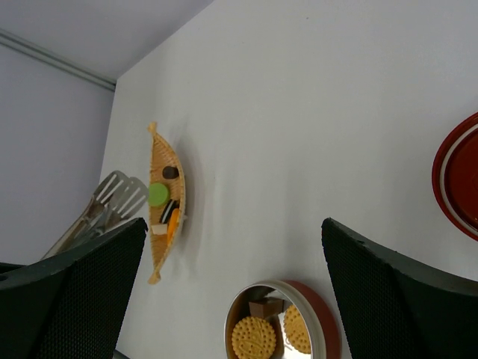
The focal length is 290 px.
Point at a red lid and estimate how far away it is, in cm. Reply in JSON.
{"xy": [455, 164], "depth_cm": 24.6}
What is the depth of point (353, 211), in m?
0.305
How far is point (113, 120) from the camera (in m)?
0.853
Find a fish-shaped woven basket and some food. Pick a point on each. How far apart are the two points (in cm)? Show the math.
Fish-shaped woven basket: at (163, 156), depth ≈ 54.8 cm
Food: at (252, 334), depth ≈ 31.5 cm
Offset across the image ≈ 26.4 cm
Depth offset = 54.8 − 31.5 = 23.3 cm
Distance = √(offset across the image² + depth offset²) = √(26.4² + 23.3²) = 35.2 cm
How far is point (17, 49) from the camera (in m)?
0.772
